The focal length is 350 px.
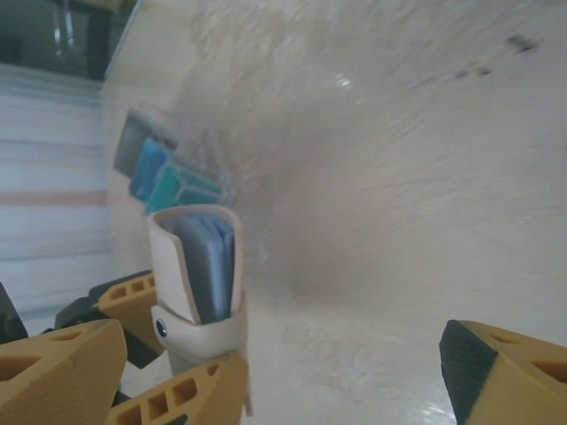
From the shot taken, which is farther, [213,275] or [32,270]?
[32,270]

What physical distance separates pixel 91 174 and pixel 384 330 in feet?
2.505

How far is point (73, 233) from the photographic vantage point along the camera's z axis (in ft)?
2.406

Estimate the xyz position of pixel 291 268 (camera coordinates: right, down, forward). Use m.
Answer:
(0.007, 0.044, 0.265)

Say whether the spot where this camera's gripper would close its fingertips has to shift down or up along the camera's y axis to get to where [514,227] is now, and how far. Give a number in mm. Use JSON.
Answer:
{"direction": "up", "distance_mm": 27}

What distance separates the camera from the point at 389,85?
194mm

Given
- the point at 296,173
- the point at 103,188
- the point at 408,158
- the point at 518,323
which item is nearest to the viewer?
the point at 518,323

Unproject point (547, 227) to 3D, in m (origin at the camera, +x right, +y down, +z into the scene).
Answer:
(0.107, 0.007, 0.139)

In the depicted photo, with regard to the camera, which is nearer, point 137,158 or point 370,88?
point 370,88

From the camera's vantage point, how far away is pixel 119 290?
0.716 feet

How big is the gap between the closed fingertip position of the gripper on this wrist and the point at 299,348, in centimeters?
18.1

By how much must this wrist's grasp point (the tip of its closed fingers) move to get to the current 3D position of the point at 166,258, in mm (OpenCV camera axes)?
(-52, -13, 62)

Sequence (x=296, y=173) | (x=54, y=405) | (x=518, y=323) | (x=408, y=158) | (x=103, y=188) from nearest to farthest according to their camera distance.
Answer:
(x=54, y=405)
(x=518, y=323)
(x=408, y=158)
(x=296, y=173)
(x=103, y=188)

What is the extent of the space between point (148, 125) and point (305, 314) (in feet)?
0.753

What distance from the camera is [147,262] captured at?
53.4cm

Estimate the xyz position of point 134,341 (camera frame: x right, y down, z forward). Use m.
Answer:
(-0.093, 0.083, 0.220)

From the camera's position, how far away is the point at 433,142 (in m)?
0.175

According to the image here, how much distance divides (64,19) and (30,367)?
2.860m

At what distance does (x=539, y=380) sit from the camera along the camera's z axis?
62 mm

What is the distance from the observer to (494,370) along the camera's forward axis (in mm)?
72

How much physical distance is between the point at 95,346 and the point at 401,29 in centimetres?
20.0

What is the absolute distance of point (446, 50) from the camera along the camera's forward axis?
168mm

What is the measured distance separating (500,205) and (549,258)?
0.090ft

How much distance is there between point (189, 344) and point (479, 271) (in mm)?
139

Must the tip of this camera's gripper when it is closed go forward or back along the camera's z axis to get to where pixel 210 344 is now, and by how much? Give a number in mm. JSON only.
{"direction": "forward", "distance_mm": 67}

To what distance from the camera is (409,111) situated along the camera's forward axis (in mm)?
185
